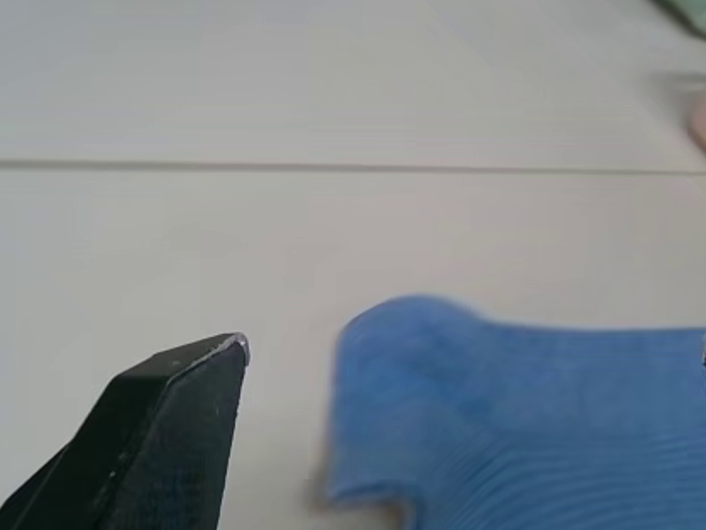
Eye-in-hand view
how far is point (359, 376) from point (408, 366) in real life The real-world distance between point (408, 366) and point (359, 376) is approximately 0.6 in.
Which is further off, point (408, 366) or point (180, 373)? Between point (408, 366) and point (180, 373), the object deeper in the scene is point (408, 366).
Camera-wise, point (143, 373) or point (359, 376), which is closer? Out of point (143, 373) and point (359, 376), closest to the camera is point (143, 373).
